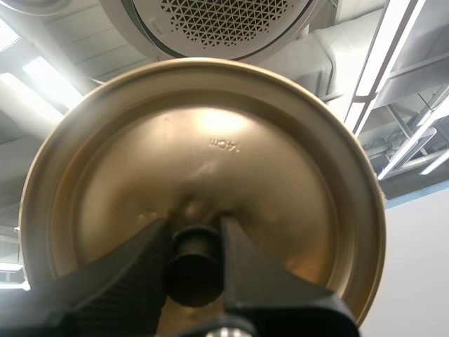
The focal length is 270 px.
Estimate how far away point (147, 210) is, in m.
0.141
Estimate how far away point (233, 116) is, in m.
0.137
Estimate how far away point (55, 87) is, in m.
1.596
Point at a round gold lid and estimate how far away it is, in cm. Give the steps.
Position in the image: (189, 140)
Edge pixels: (35, 163), (381, 201)
Apparent size = √((381 - 35)² + (201 - 163)²) = 348 px
True size ≈ 16.8 cm
Distance from the camera = focal length · true size / apparent size = 270 · 16.8 / 348 = 13.0 cm
